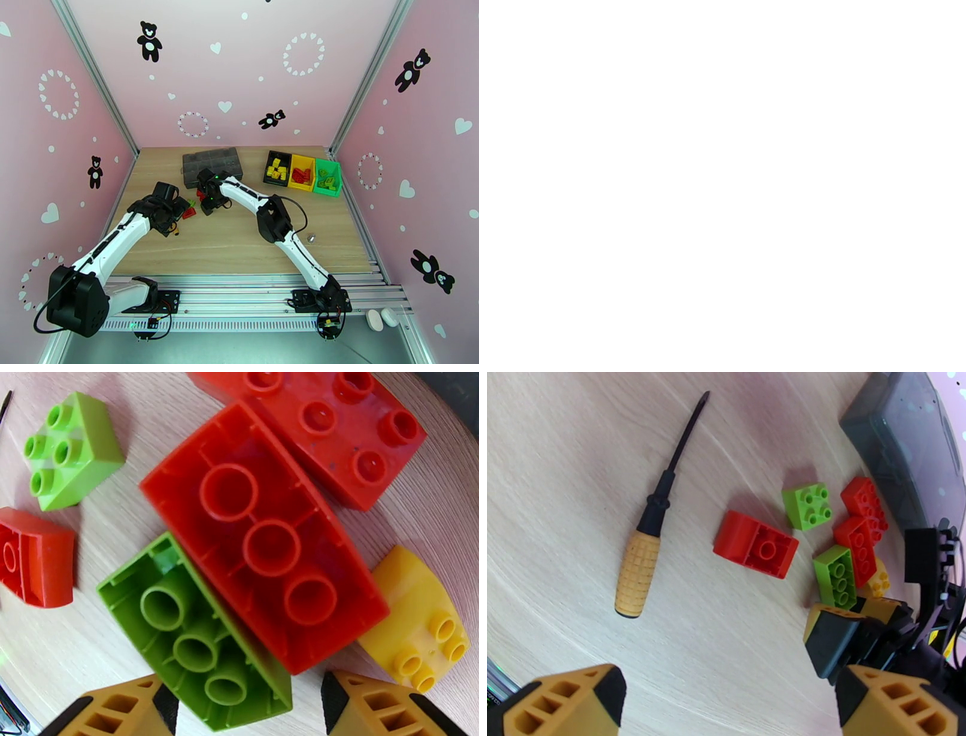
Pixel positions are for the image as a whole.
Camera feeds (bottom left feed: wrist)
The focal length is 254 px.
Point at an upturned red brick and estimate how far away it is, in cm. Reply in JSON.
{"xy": [263, 539], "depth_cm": 6.1}
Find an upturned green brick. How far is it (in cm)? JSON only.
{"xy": [197, 635], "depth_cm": 6.4}
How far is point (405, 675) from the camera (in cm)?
6.1
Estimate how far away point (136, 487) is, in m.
0.078
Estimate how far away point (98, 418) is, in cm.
6.3
